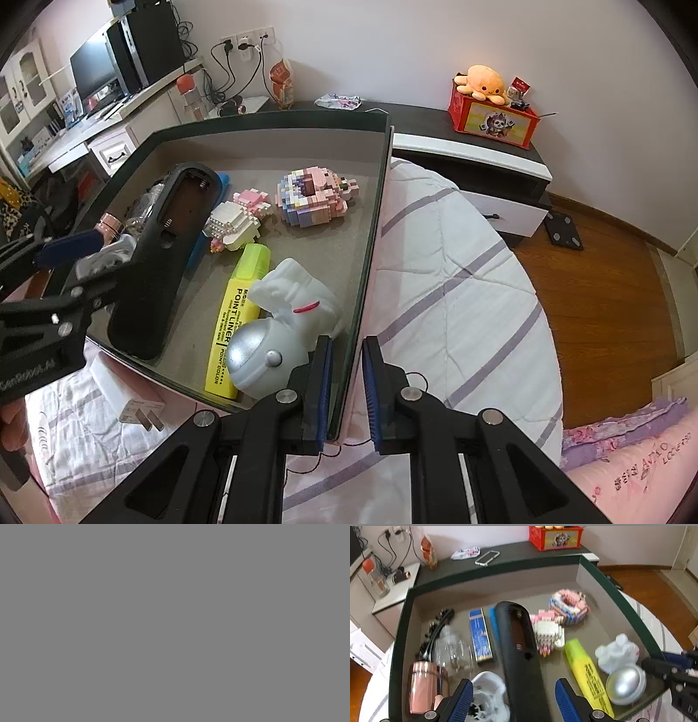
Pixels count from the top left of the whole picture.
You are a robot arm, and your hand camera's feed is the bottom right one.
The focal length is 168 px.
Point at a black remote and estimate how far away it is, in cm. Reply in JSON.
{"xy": [525, 677], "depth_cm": 13.8}
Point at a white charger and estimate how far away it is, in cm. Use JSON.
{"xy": [486, 704], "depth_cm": 12.8}
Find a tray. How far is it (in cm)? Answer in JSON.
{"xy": [620, 595], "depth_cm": 17.7}
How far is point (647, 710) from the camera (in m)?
0.141
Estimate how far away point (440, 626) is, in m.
0.213
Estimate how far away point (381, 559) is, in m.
0.789
